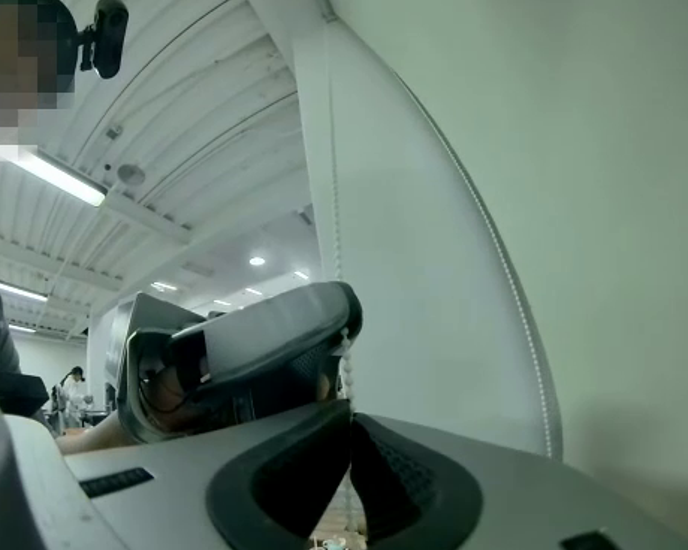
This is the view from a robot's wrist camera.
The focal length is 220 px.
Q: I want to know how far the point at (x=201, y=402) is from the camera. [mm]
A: It's roughly 111 mm from the lens.
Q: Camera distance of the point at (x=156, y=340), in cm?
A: Approximately 11.1 cm.
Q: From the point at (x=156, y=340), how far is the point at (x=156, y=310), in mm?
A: Approximately 34 mm.
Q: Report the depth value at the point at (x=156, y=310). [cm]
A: The point at (x=156, y=310) sits about 13.4 cm away.
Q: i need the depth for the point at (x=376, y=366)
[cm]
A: Close to 23.5 cm.
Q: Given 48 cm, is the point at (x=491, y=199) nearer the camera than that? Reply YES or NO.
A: YES.
